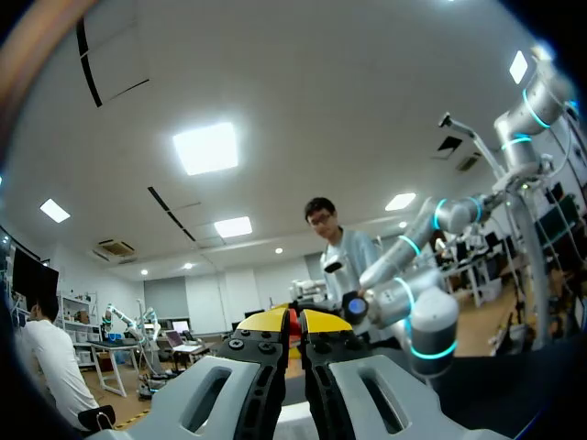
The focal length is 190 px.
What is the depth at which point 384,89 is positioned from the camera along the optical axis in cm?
149.1

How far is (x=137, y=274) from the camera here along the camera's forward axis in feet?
12.751

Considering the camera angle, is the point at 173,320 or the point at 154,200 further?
the point at 173,320

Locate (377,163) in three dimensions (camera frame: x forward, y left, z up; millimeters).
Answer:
(2671, -1206, 960)

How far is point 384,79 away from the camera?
1.372m

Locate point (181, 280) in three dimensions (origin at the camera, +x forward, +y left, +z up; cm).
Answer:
(484.7, 345.1, -160.4)

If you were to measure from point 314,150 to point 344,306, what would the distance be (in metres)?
2.131

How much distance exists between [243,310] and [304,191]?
3.482 metres

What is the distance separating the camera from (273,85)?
1.328 m

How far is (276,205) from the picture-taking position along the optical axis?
10.112ft

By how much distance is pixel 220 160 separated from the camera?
1864mm

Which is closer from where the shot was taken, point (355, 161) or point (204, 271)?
point (355, 161)

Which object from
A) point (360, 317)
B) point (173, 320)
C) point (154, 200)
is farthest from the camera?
point (173, 320)

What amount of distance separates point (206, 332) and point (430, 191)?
6994 mm

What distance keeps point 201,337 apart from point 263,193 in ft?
14.320

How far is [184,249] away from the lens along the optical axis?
11.702ft

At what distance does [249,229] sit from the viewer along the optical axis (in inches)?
137.91
